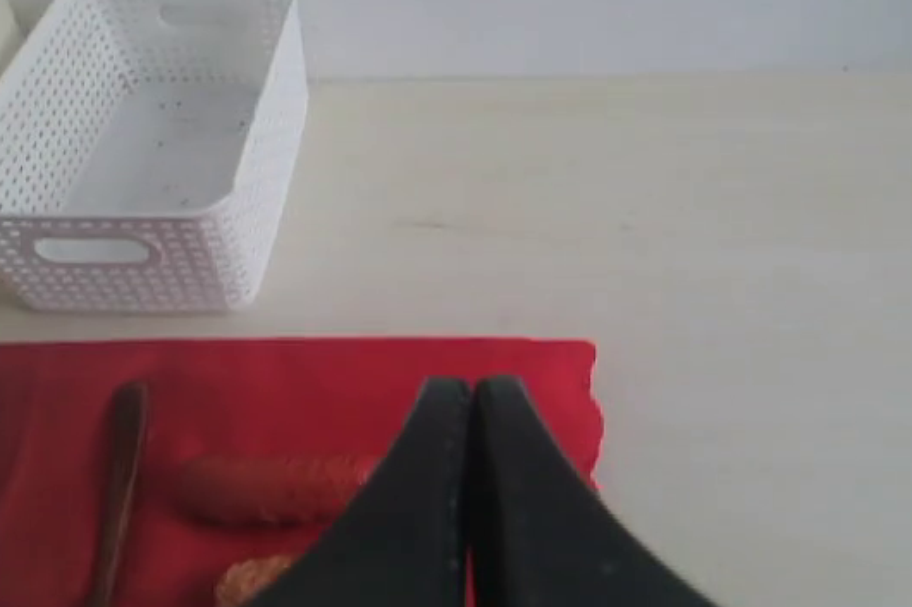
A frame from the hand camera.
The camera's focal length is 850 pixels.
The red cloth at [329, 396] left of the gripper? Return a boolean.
true
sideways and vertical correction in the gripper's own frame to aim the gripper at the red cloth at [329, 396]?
Left: 2.5 in; down: 6.0 in.
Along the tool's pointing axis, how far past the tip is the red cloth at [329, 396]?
9.7 in.
